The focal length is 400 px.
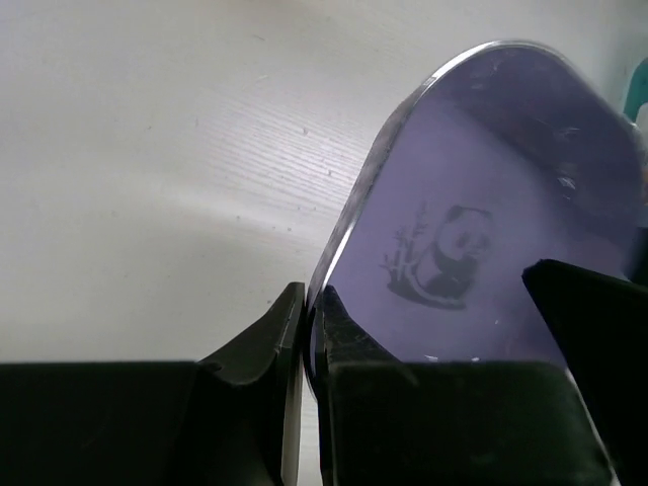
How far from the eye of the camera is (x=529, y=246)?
0.586 feet

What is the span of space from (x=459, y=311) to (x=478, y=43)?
1.090ft

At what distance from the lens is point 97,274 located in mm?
281

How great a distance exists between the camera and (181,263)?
30.1cm

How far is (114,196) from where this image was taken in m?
0.283

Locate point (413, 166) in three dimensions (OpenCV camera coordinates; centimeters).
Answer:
(3.2, -3.0, 14.5)

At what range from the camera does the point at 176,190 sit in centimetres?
29.8

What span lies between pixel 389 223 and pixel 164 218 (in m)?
0.205

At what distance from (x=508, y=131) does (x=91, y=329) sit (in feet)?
0.952

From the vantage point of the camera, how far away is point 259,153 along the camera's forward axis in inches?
12.58

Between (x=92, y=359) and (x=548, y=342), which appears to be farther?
(x=92, y=359)

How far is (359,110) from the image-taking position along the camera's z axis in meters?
0.351

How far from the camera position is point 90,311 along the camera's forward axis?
280mm

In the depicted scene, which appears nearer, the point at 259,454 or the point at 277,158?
the point at 259,454

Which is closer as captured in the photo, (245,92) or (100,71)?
(100,71)

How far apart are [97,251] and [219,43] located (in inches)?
7.17

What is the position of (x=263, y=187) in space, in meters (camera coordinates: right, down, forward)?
(-0.051, -0.049, 0.322)

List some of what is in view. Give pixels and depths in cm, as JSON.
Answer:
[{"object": "lavender panda plate", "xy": [476, 201], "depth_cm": 16.2}]
